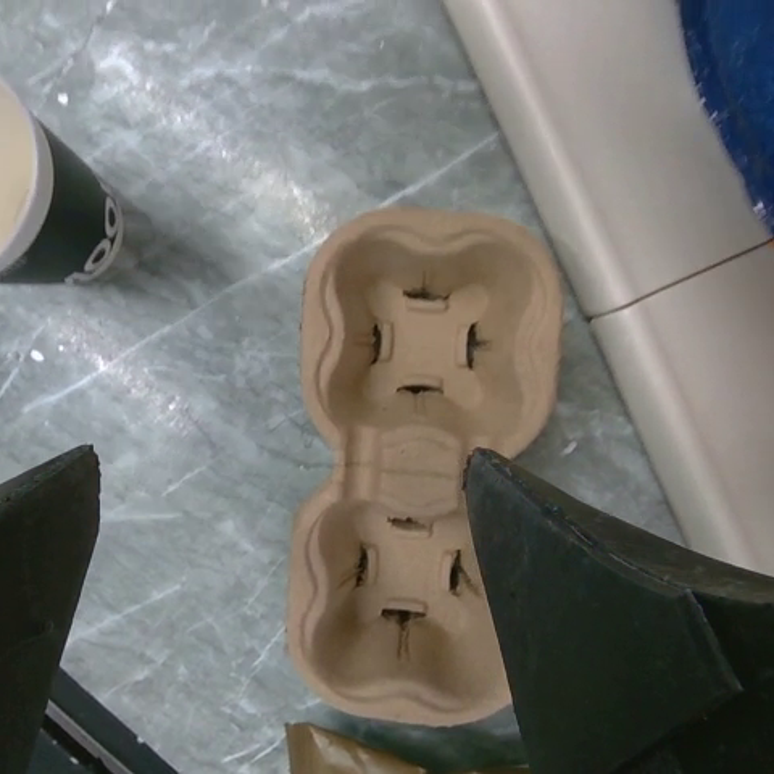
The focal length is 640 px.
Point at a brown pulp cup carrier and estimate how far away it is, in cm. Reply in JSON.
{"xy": [431, 323], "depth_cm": 29.9}
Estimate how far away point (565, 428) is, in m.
0.319
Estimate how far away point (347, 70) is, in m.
0.326
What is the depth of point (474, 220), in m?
0.255
